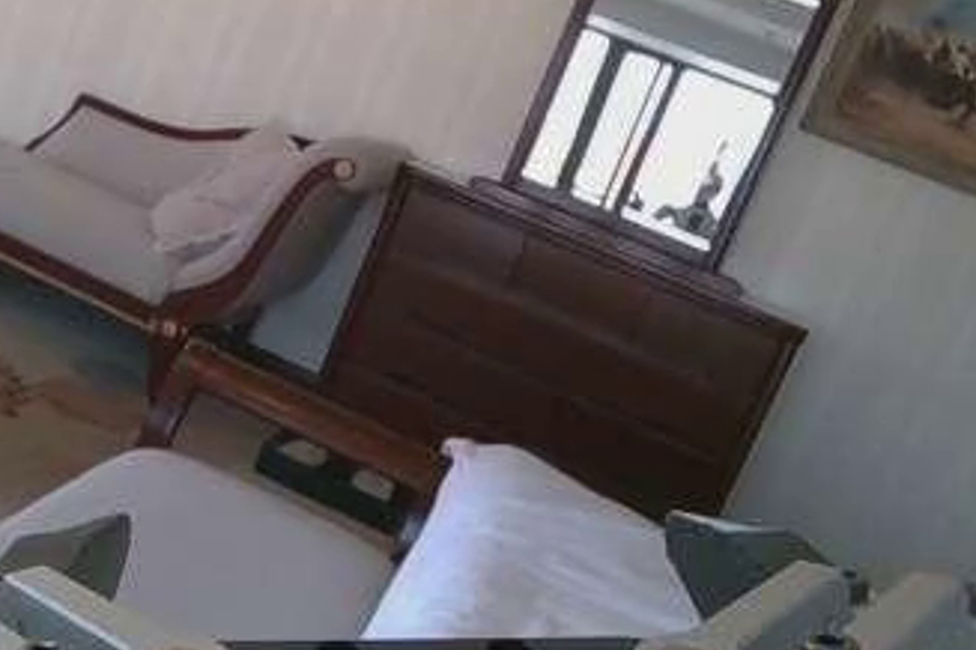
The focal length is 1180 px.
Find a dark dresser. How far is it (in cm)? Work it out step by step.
Pixel: (505, 320)
Edge pixels: (362, 271), (753, 434)
Apparent size = sqrt((753 - 362)^2 + (434 - 271)^2) = 424 px
Physical size ≈ 113.8 cm
Depth = focal length * physical size / apparent size = 1180 * 113.8 / 424 = 316.7 cm
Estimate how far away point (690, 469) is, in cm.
315.4
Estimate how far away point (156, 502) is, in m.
1.597
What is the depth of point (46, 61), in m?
4.031
